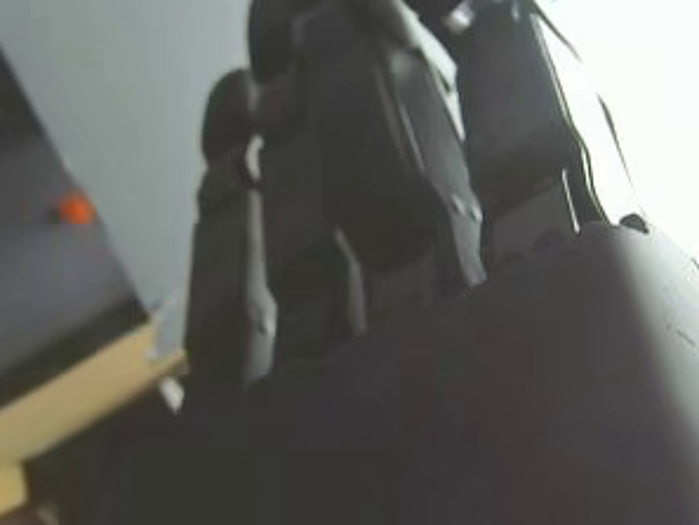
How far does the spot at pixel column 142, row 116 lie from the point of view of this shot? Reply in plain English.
The spot at pixel column 142, row 116 appears at a camera distance of 270 mm.
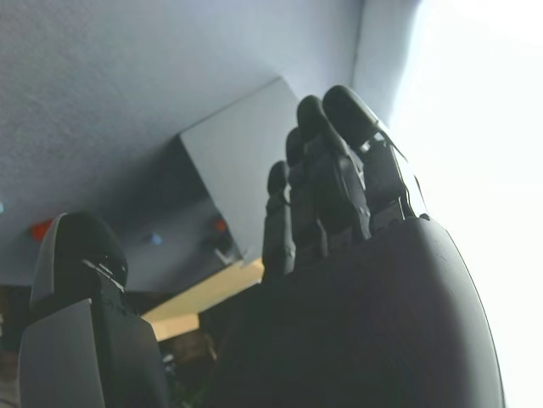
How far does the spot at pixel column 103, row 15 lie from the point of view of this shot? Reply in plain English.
The spot at pixel column 103, row 15 appears at a camera distance of 193 mm.
